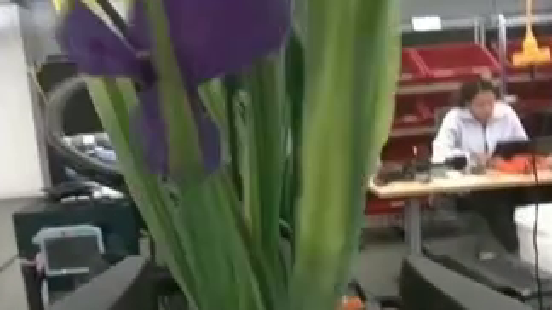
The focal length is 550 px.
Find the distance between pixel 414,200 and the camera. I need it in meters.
3.34 meters

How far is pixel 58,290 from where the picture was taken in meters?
2.75 meters

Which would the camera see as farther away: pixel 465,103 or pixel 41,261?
Pixel 465,103

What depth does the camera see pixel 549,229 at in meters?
2.75 meters

